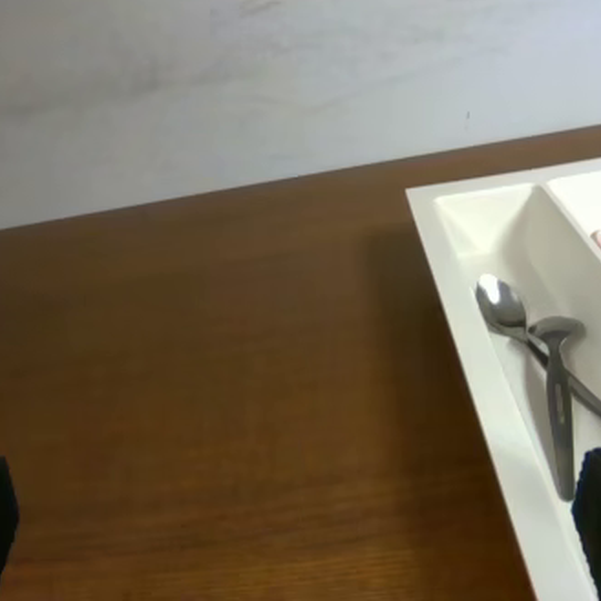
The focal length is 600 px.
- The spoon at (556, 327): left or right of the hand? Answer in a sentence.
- Aligning the TCP with the spoon at (556, 327) requires a shift to the right.
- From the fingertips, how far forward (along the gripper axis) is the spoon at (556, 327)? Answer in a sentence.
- The fingertips would come level with the spoon at (556, 327) after a forward move of 9.1in.
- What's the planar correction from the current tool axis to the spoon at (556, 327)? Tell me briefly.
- You'd move 6.0in right and 4.4in down.
